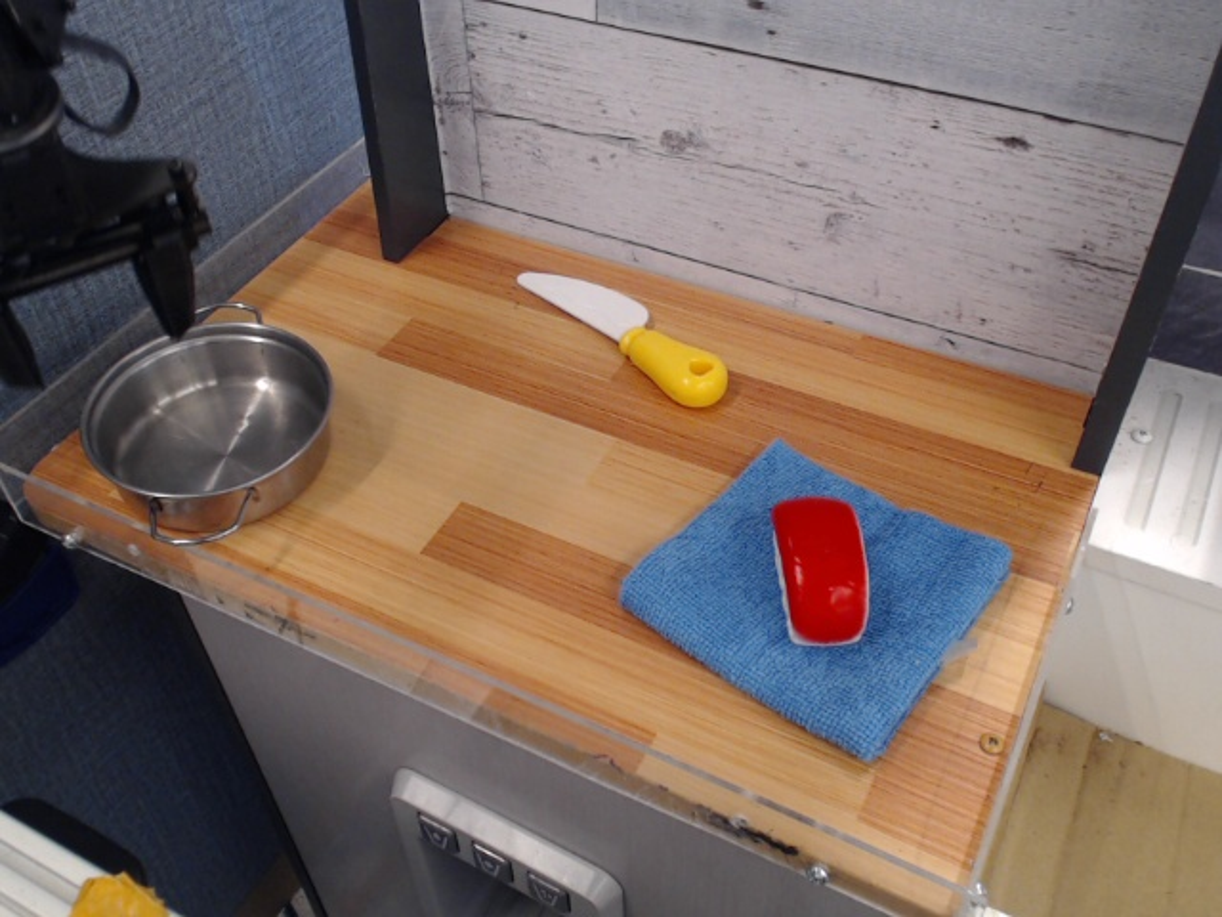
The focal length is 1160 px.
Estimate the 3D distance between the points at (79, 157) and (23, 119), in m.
0.06
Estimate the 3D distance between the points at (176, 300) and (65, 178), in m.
0.07
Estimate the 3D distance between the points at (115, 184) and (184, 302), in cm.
5.0
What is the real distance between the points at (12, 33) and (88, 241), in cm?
8.6
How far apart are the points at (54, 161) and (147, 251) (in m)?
0.05
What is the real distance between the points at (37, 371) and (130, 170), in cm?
8.1
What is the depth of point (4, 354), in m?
0.40
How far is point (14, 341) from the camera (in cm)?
39.7
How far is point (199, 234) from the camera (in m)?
0.42
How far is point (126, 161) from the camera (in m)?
0.40
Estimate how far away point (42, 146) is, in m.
0.35
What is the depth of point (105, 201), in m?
0.39
